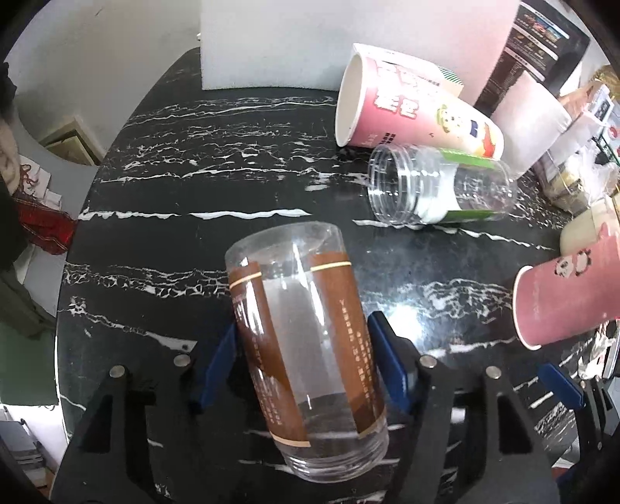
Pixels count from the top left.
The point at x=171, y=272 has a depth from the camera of 6.1 inches.
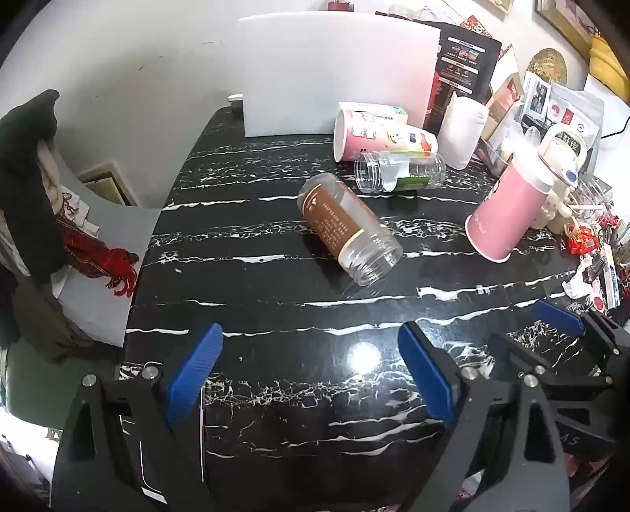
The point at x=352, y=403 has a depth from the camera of 7.2 inches.
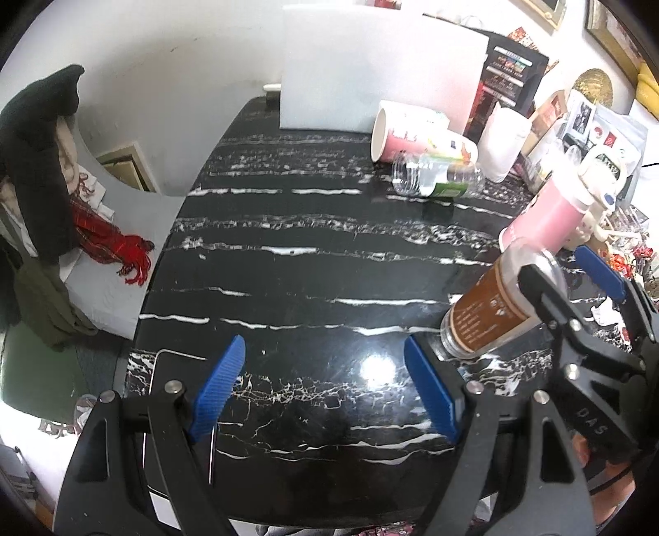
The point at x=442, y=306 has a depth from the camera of 9.6 inches.
